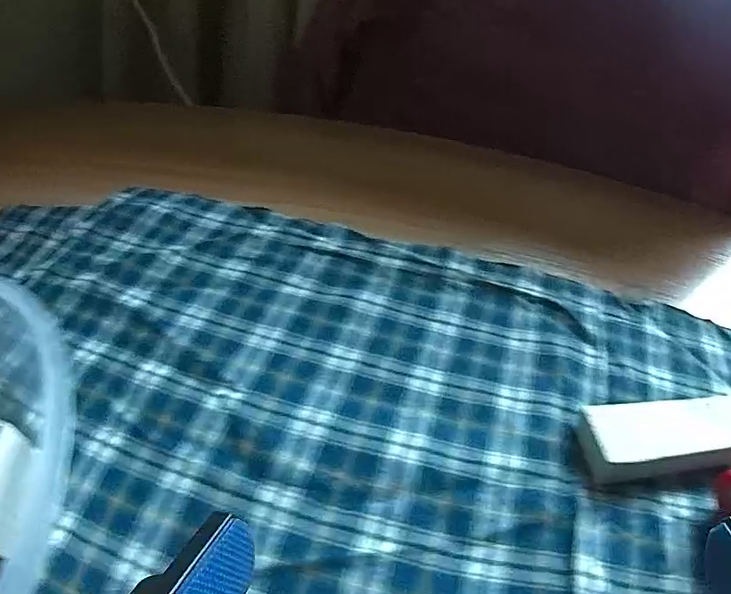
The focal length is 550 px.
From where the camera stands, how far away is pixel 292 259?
293 mm

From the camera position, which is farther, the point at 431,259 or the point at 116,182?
the point at 116,182

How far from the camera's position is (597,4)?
402mm

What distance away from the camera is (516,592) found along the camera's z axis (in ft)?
0.517

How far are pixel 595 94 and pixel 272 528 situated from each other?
43.7cm

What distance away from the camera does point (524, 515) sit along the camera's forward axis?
180 mm

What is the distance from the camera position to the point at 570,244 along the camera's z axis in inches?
13.14

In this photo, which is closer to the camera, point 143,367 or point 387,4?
point 143,367

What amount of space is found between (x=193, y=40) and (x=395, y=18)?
0.972ft

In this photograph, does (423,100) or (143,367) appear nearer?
(143,367)

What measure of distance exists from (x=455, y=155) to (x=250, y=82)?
1.102 feet

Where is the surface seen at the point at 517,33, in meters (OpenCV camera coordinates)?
(0.125, -0.243, 0.443)

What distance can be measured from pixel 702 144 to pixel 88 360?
48.9 centimetres

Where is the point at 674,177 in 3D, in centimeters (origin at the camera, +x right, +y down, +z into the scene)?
(27.4, -11.7, 43.3)

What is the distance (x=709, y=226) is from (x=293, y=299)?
348mm

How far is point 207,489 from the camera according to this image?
18.5 centimetres

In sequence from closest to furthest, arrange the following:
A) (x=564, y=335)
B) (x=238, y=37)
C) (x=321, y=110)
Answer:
1. (x=564, y=335)
2. (x=321, y=110)
3. (x=238, y=37)

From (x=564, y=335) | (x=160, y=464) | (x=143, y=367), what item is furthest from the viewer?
(x=564, y=335)

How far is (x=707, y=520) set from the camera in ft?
0.578

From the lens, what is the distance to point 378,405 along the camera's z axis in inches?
8.69

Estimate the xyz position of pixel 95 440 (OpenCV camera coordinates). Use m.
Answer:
(-0.112, 0.053, 0.198)

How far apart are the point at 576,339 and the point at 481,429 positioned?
80 mm

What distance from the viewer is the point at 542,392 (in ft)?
0.753
